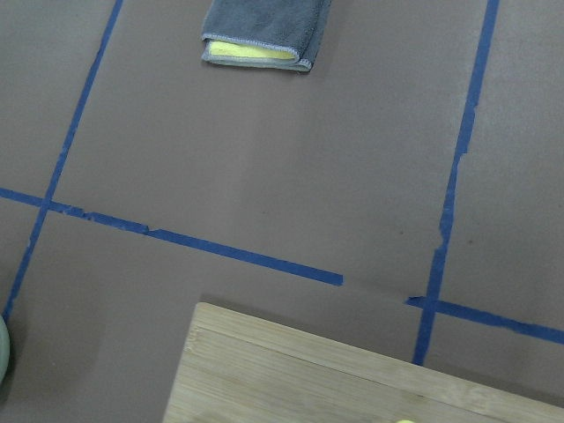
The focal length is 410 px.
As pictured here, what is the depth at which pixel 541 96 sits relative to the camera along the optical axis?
346 mm

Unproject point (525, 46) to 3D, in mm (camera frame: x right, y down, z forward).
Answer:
(214, -145, 358)

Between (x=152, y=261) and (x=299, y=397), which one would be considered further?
(x=152, y=261)

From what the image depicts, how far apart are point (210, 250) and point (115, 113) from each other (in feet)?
0.625

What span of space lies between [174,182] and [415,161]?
231 millimetres

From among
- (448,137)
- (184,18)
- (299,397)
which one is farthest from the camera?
(184,18)

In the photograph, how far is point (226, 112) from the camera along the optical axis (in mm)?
410

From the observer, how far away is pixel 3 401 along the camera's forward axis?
0.396 metres

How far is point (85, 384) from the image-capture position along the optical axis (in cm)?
38.2

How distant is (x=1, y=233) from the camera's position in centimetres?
44.0

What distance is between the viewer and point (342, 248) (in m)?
0.355

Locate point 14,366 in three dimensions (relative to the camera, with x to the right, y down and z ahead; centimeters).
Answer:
(-26.6, 15.5, 40.2)

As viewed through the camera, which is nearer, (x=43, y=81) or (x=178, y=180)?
(x=178, y=180)

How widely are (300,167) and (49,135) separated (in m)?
0.289

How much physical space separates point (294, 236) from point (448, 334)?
148 mm

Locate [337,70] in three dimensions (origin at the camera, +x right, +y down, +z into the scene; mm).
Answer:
(53, -135, 393)

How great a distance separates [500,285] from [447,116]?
0.492ft

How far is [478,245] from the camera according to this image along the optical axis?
0.331m

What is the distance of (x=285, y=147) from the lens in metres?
0.388

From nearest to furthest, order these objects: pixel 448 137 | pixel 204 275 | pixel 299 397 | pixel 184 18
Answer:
1. pixel 299 397
2. pixel 448 137
3. pixel 204 275
4. pixel 184 18

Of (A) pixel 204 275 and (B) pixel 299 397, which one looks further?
(A) pixel 204 275

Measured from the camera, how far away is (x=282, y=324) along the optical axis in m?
0.346

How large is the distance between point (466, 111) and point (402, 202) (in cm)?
9.9
